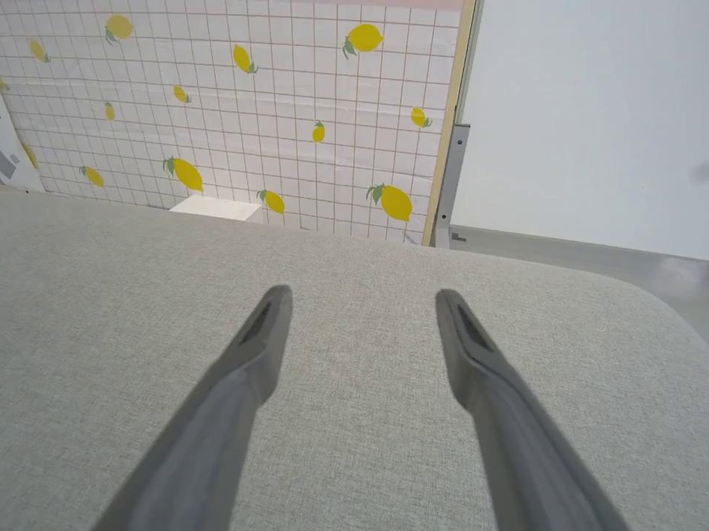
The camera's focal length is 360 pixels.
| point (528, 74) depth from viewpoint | 31.9 in. |
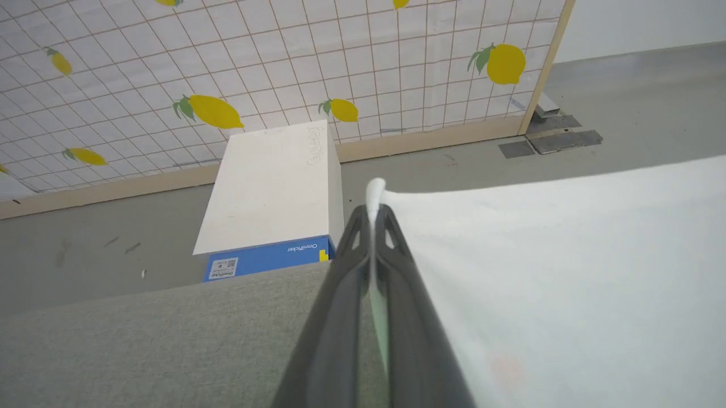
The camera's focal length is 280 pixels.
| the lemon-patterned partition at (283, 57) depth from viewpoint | 18.7 in. |
